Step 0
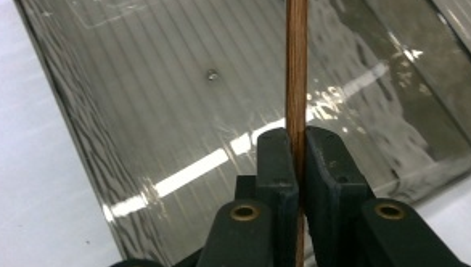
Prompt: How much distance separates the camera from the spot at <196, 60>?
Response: about 24.5 centimetres

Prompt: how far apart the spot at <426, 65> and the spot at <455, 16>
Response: about 10.5 centimetres

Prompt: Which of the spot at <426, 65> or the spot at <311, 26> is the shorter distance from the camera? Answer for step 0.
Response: the spot at <426, 65>

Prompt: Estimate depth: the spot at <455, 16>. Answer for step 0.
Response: about 25.6 centimetres

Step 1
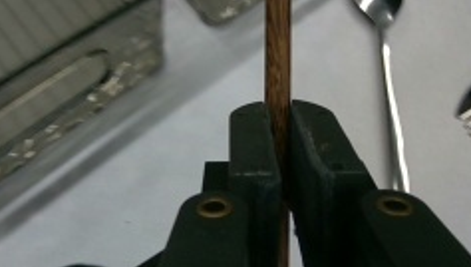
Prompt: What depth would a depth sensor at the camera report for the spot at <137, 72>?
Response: about 21.0 centimetres

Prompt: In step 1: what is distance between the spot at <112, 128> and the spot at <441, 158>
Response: about 17.9 centimetres

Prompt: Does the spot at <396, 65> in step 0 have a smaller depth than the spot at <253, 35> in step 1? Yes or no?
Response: yes

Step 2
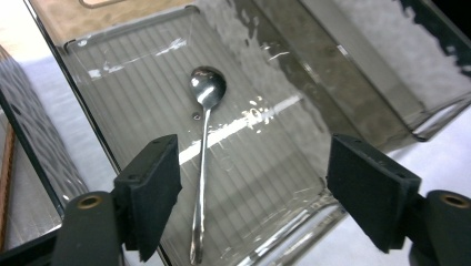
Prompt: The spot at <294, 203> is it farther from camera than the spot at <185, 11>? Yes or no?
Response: no

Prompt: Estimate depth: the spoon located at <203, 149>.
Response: about 22.1 centimetres

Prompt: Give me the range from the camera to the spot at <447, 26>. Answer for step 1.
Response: about 26.2 centimetres

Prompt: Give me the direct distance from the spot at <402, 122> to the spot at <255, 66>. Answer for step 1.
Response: about 8.8 centimetres

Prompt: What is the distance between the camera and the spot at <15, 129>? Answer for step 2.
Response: about 12.6 centimetres

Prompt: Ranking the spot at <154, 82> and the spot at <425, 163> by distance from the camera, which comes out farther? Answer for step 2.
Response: the spot at <425, 163>

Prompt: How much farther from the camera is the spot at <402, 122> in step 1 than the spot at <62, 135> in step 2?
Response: 3.9 centimetres

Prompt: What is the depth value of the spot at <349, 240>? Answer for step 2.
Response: about 22.3 centimetres

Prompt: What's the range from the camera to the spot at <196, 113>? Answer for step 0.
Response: about 23.3 centimetres

